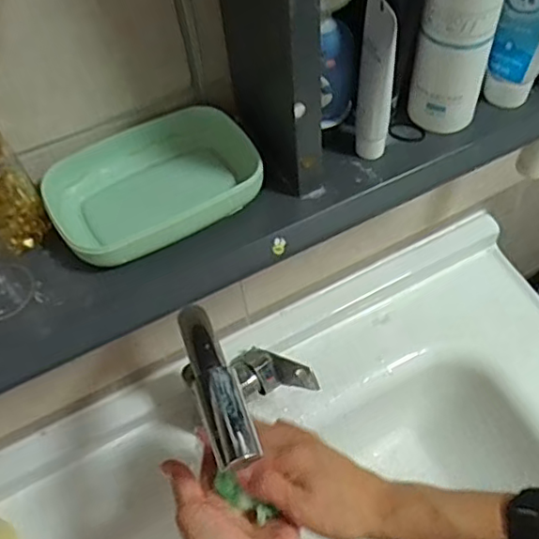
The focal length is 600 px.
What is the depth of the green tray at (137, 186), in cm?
37.1
